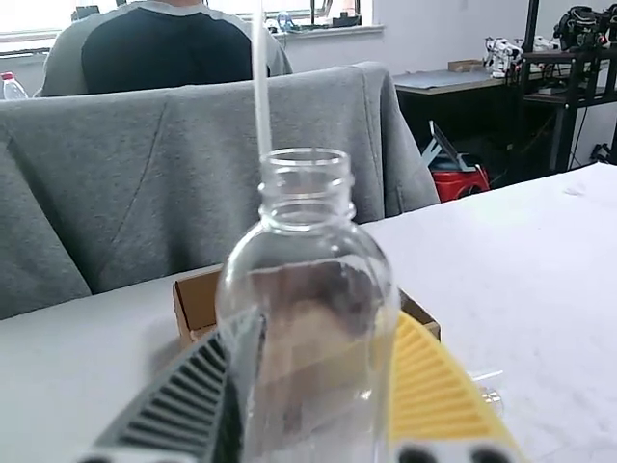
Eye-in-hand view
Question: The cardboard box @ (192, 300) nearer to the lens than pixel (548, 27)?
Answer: Yes

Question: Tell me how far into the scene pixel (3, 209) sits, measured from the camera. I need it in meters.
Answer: It's 0.449 m away.

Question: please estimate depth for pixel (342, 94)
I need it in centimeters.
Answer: The camera is 48.9 cm from pixel (342, 94).

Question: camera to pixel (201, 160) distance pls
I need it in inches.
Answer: Around 19.2 in.

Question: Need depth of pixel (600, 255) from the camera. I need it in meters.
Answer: Roughly 0.443 m.

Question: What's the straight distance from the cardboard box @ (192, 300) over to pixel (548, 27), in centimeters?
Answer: I'd say 234.9 cm.

